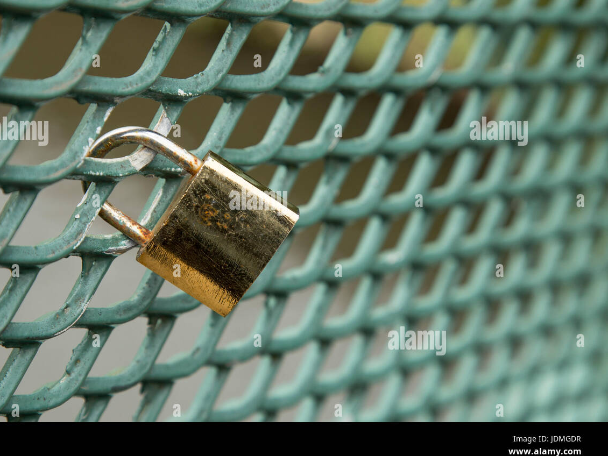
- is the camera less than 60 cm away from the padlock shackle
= Yes
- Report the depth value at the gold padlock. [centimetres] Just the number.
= 21.2
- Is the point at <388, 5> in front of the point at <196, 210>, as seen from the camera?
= No
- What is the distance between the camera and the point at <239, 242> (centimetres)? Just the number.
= 21.4
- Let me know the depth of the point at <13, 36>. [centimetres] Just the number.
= 20.8
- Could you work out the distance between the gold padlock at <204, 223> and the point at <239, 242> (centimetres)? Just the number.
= 1.0
